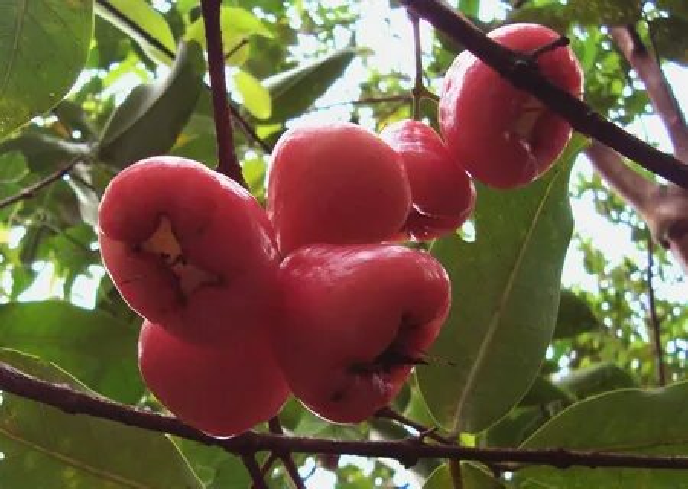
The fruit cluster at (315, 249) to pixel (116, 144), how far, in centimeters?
30.0

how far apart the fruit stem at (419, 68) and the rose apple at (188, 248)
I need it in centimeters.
15.0

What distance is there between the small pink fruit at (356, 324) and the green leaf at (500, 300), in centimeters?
15.3

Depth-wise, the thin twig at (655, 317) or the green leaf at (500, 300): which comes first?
green leaf

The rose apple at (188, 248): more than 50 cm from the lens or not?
nope

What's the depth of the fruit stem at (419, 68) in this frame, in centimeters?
49.2

